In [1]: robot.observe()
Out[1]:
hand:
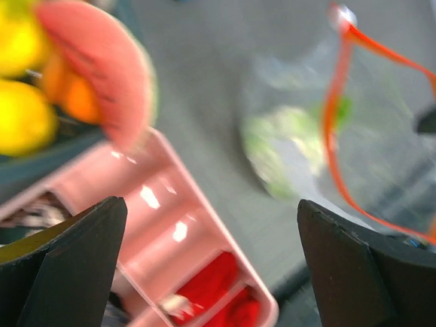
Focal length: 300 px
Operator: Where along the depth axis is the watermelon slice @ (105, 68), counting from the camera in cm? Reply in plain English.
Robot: The watermelon slice @ (105, 68) appears at a camera distance of 26.8 cm.
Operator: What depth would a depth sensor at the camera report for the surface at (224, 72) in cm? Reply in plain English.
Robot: Along the camera's viewing axis, the surface at (224, 72) is 43.3 cm out.
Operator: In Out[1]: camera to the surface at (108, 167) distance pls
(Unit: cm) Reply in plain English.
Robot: The surface at (108, 167) appears at a camera distance of 37.3 cm.
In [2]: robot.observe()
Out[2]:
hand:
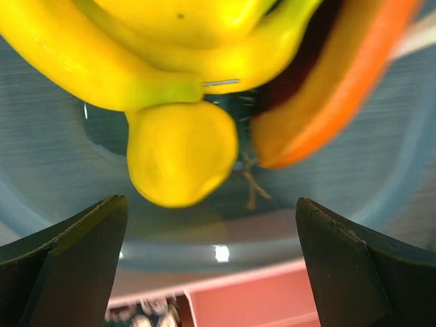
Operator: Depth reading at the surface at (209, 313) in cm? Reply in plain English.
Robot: The surface at (209, 313) lies at roughly 22.4 cm from the camera.
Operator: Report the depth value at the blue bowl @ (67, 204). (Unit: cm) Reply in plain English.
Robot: In camera coordinates, the blue bowl @ (67, 204) has a depth of 23.4 cm.
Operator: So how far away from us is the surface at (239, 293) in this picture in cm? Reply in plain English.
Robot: The camera sees the surface at (239, 293) at a depth of 24.2 cm.
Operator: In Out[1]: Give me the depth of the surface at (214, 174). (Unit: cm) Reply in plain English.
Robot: The range from the camera to the surface at (214, 174) is 43.3 cm.
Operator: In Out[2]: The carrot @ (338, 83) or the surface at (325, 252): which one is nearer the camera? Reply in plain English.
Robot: From the camera's viewpoint, the closer of the carrot @ (338, 83) and the surface at (325, 252) is the surface at (325, 252).
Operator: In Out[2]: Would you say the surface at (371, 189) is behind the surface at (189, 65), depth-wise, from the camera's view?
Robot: Yes.
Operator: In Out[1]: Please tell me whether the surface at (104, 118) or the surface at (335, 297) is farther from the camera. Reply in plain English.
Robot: Of the surface at (104, 118) and the surface at (335, 297), the camera is farther from the surface at (104, 118).
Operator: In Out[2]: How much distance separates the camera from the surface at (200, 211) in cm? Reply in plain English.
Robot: The distance from the camera to the surface at (200, 211) is 24.9 cm.
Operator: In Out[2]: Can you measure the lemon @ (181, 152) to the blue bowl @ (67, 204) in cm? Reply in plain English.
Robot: The actual distance between the lemon @ (181, 152) and the blue bowl @ (67, 204) is close to 12.9 cm.
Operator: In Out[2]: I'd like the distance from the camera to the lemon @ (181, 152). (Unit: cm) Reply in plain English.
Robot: Seen from the camera, the lemon @ (181, 152) lies at a depth of 16.3 cm.
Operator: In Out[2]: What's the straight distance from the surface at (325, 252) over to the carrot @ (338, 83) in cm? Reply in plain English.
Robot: The surface at (325, 252) and the carrot @ (338, 83) sit about 8.9 cm from each other.
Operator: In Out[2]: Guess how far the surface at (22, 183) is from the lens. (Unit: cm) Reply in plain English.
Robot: The surface at (22, 183) sits 22.5 cm from the camera.
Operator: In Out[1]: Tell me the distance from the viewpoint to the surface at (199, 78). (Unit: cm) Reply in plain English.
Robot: Judging by eye, the surface at (199, 78) is 41.8 cm from the camera.
